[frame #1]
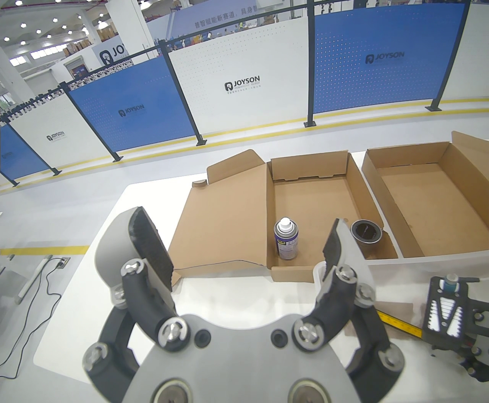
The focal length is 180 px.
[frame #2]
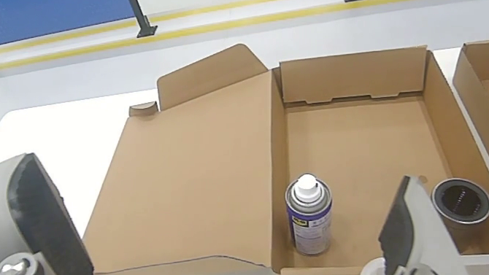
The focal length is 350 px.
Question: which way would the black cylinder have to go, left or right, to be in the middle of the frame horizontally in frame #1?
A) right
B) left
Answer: B

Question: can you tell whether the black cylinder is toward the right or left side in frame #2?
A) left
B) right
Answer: B

